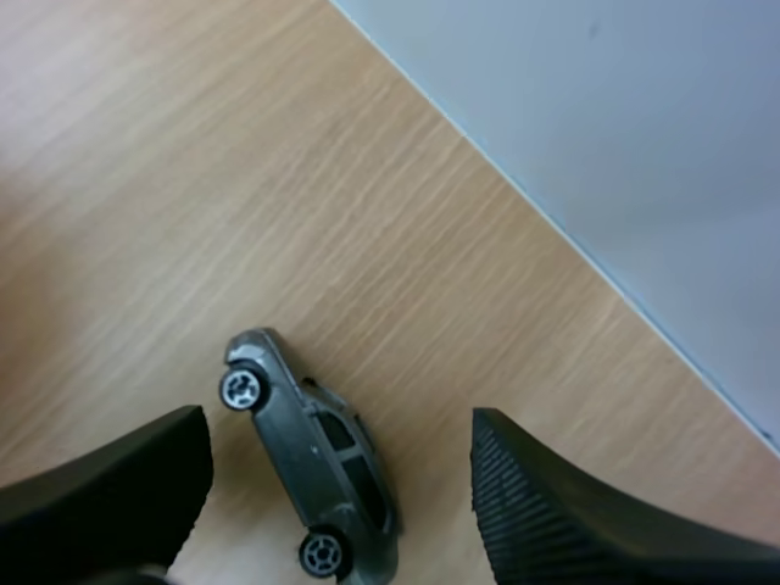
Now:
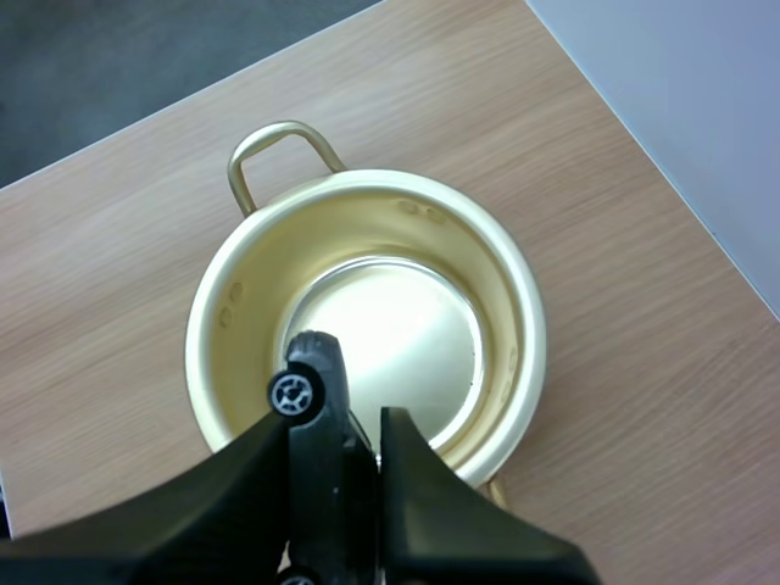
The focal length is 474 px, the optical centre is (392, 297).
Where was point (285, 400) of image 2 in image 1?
moved
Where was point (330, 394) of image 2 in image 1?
moved
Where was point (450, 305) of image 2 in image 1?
out of view
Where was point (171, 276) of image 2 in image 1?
out of view
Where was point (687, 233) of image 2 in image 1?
out of view
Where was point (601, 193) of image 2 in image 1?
out of view
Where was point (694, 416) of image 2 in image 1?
[274, 275]
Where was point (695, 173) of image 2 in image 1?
out of view
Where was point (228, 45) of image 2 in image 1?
out of view
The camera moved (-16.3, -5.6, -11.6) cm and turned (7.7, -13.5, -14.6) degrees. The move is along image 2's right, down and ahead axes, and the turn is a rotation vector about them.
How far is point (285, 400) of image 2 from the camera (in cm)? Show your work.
Same point in image 1: it moved, so can't triangulate
Depth by eye ≈ 9.9 cm
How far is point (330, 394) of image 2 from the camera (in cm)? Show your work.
Same point in image 1: it moved, so can't triangulate
Depth by eye ≈ 10.0 cm
